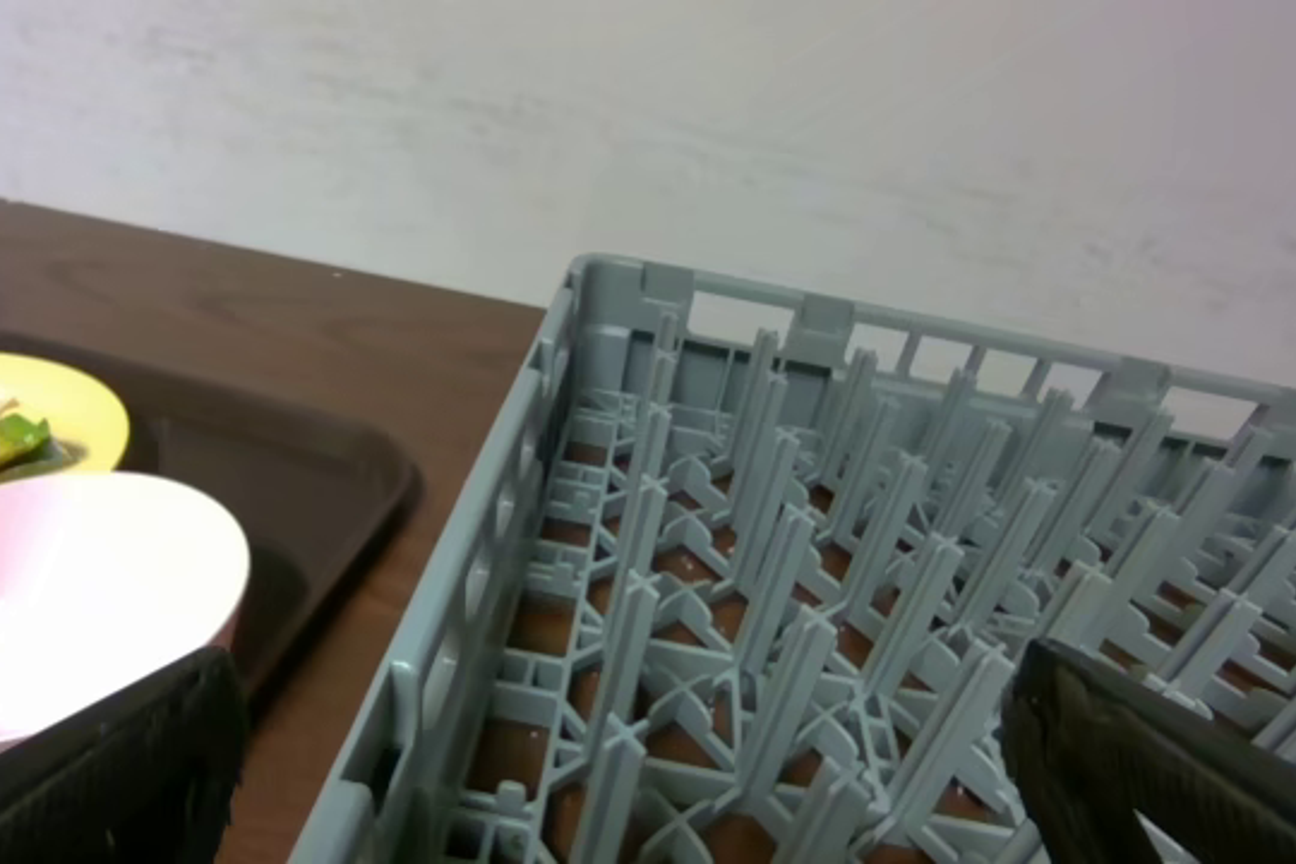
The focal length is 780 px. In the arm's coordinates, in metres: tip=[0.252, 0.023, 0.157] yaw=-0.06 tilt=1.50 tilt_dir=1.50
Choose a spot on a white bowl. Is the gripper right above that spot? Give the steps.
White bowl: pixel (18, 627)
Going straight down, the gripper lands: below the picture
Gap right in the picture ≈ -0.193 m
Gap up in the picture ≈ 0.136 m
Picture right, in the arm's axes = (cos(yaw), sin(yaw)) = (cos(-0.06), sin(-0.06)) = (0.998, -0.060)
Picture up, in the arm's axes = (-sin(yaw), cos(yaw)) = (0.060, 0.998)
Move = gap right * picture right + gap up * picture up = -0.193 * (0.998, -0.060) + 0.136 * (0.060, 0.998) = (-0.184, 0.147) m
Goal = tip + move = (0.252, 0.023) + (-0.184, 0.147) = (0.068, 0.170) m
Length of the move = sqrt((-0.184)^2 + 0.147^2) = 0.236 m
Lined up (within 0.02 m)? 0.236 >= 0.02, so no
